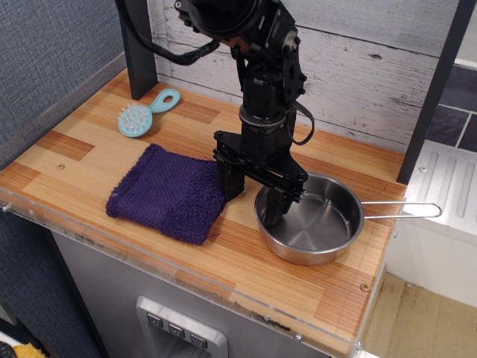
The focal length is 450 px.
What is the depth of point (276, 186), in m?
0.40
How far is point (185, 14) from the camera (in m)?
0.29
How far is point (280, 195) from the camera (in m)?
0.40
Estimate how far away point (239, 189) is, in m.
0.46
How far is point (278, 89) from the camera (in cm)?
35.6
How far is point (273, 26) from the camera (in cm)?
30.3
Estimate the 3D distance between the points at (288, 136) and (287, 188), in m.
0.05
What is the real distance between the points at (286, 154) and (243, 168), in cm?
4.4
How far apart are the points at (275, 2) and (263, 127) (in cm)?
10.3
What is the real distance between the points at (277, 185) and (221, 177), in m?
0.07
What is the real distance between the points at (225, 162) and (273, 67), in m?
0.10
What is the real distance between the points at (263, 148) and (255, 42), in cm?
10.3
